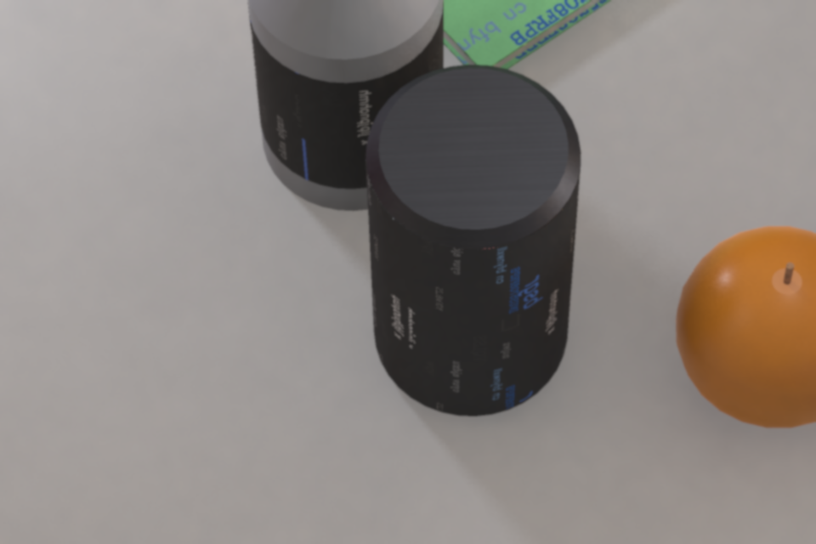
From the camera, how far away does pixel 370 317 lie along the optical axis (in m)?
1.000

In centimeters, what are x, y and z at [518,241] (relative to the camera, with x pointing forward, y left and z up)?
(87.9, -3.3, 0.9)

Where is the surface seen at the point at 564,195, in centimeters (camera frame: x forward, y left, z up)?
(88.4, -4.8, 2.3)

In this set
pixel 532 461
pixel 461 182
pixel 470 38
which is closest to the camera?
pixel 461 182

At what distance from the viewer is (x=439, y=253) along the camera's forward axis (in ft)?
2.899

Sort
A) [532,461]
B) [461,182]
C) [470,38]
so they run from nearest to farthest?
[461,182] → [532,461] → [470,38]

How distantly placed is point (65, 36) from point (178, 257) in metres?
0.103

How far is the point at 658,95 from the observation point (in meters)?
1.043

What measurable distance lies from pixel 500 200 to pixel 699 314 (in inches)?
3.86

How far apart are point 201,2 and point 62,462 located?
0.190 metres

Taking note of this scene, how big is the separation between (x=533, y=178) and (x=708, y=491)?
5.68 inches

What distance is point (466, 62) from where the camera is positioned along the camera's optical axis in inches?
41.32

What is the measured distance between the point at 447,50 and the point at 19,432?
0.690 ft

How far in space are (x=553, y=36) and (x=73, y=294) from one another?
19.8cm

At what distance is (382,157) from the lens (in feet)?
2.915

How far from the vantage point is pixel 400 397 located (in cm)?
98.5

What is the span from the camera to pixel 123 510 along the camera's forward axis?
0.966 m

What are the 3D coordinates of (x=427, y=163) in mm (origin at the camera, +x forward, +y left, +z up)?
(887, -6, 33)

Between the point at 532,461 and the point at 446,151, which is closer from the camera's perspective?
the point at 446,151

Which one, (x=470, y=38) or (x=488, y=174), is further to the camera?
(x=470, y=38)

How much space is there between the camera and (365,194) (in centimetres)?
101.2

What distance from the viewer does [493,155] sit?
0.888 m
